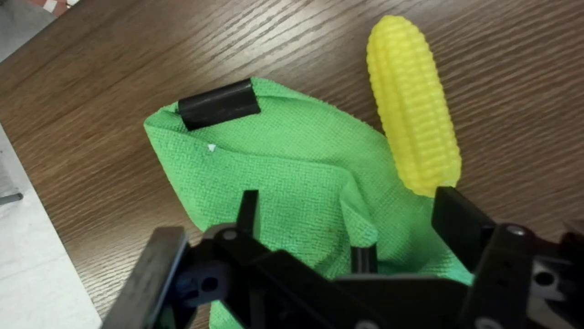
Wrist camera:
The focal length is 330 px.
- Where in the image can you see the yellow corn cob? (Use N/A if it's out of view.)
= column 412, row 105
